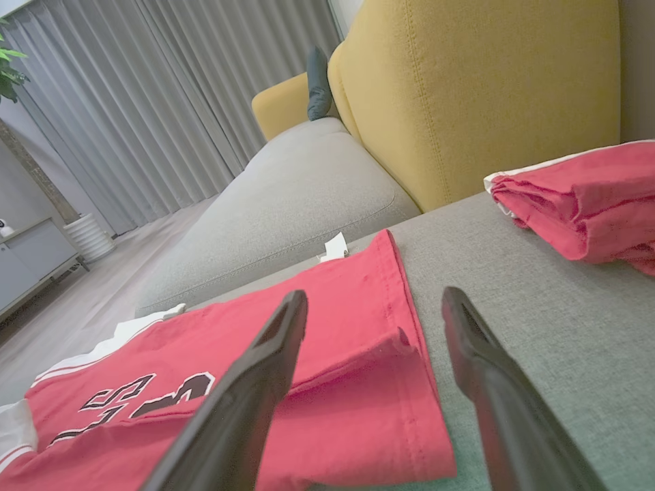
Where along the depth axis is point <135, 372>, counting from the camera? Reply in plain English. I'd say 30.7 cm.
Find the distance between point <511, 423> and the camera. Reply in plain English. Roughly 5.9 cm.
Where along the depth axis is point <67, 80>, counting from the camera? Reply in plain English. Close to 342.0 cm.
